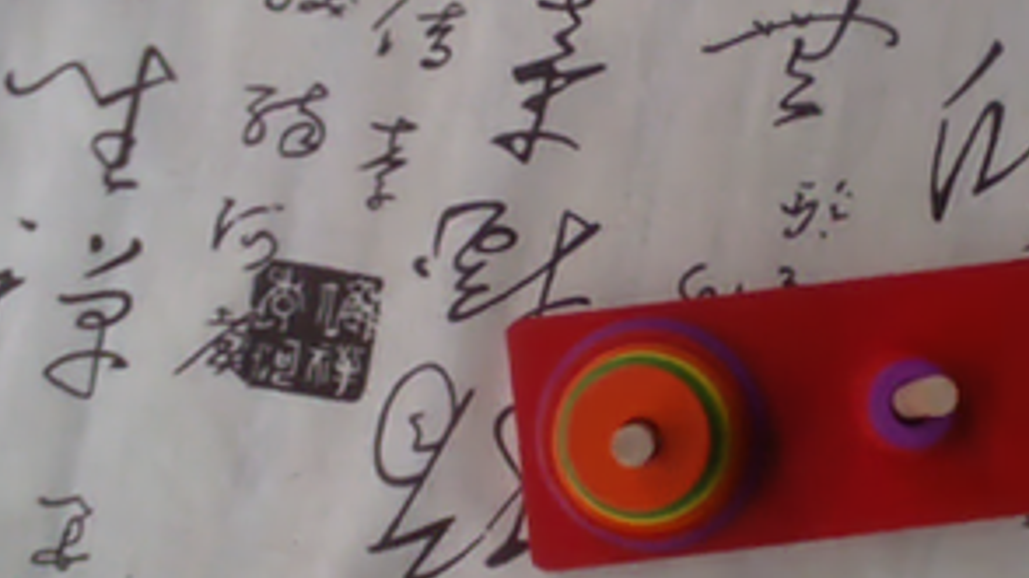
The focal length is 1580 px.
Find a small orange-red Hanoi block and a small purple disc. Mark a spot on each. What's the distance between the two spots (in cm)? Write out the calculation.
Small orange-red Hanoi block: at (719, 439), depth ≈ 33.1 cm
Small purple disc: at (908, 432), depth ≈ 34.6 cm
Gap in the image plane ≈ 4.1 cm
Depth gap = 34.6 − 33.1 = 1.5 cm
Distance = √(gap in the image plane² + depth gap²) = √(4.1² + 1.5²) = 4.4 cm
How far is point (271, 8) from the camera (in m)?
0.38
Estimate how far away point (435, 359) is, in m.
0.37
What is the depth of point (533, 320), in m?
0.36
